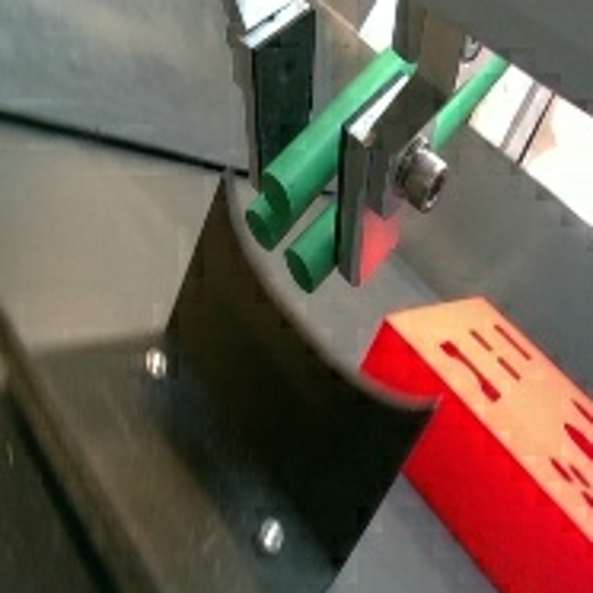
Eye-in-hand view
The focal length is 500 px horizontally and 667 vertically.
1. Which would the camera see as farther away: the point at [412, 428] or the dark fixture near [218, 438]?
The dark fixture near [218, 438].
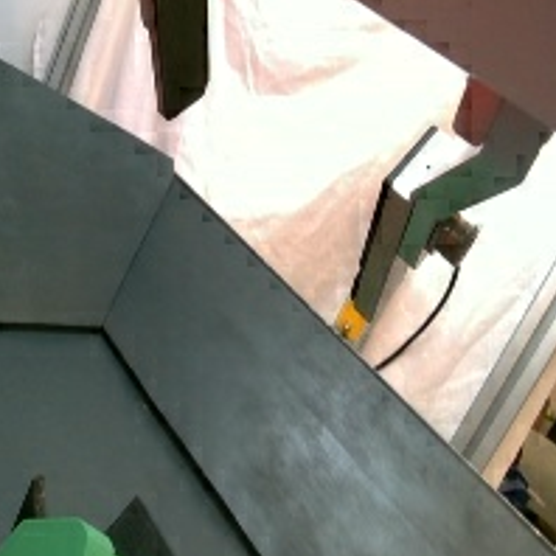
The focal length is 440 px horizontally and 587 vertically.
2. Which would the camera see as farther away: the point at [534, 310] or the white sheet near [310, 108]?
The white sheet near [310, 108].
